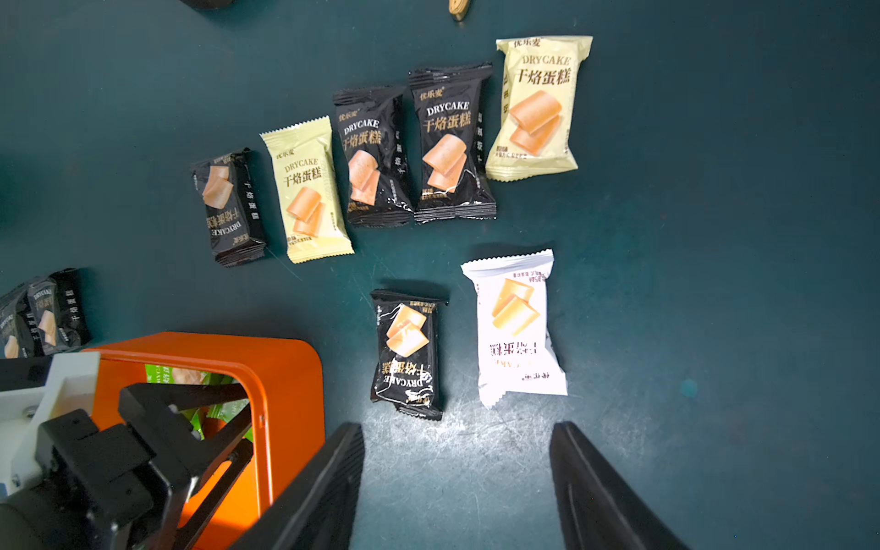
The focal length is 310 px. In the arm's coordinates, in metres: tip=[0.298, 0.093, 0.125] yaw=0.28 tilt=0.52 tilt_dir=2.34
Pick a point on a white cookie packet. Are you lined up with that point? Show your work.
White cookie packet: pixel (518, 358)
Going straight down, the gripper lands at: (486, 356)
Offset right in the picture ≈ 0.020 m
Offset up in the picture ≈ 0.001 m
Picture right, in the arm's axes = (cos(yaw), sin(yaw)) = (cos(0.28), sin(0.28)) = (0.961, 0.276)
Picture up, in the arm's axes = (-sin(yaw), cos(yaw)) = (-0.276, 0.961)
Move = offset right × picture right + offset up × picture up = 0.020 × (0.961, 0.276) + 0.001 × (-0.276, 0.961) = (0.019, 0.006) m
Goal = tip + move = (0.298, 0.093) + (0.019, 0.006) = (0.317, 0.099) m
Length of the move = √(0.019² + 0.006²) = 0.01992 m
Lined up (within 0.02 m)? 0.01992 < 0.02, so yes
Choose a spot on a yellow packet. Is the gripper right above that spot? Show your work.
Yellow packet: pixel (298, 145)
Going straight down, the gripper lands at: (486, 356)
Offset right in the picture ≈ -0.137 m
Offset up in the picture ≈ 0.135 m
Picture right, in the arm's axes = (cos(yaw), sin(yaw)) = (cos(0.28), sin(0.28)) = (0.961, 0.276)
Picture up, in the arm's axes = (-sin(yaw), cos(yaw)) = (-0.276, 0.961)
Move = offset right × picture right + offset up × picture up = -0.137 × (0.961, 0.276) + 0.135 × (-0.276, 0.961) = (-0.169, 0.092) m
Goal = tip + move = (0.298, 0.093) + (-0.169, 0.092) = (0.129, 0.185) m
Length of the move = √((-0.169)² + 0.092²) = 0.192 m
Lined up (within 0.02 m)? 0.192 ≥ 0.02, so no
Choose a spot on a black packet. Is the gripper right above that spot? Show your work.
Black packet: pixel (447, 90)
Going straight down, the gripper lands at: (486, 356)
Offset right in the picture ≈ -0.024 m
Offset up in the picture ≈ 0.156 m
Picture right, in the arm's axes = (cos(yaw), sin(yaw)) = (cos(0.28), sin(0.28)) = (0.961, 0.276)
Picture up, in the arm's axes = (-sin(yaw), cos(yaw)) = (-0.276, 0.961)
Move = offset right × picture right + offset up × picture up = -0.024 × (0.961, 0.276) + 0.156 × (-0.276, 0.961) = (-0.066, 0.143) m
Goal = tip + move = (0.298, 0.093) + (-0.066, 0.143) = (0.232, 0.236) m
Length of the move = √((-0.066)² + 0.143²) = 0.157 m
Lined up (within 0.02 m)? 0.157 ≥ 0.02, so no
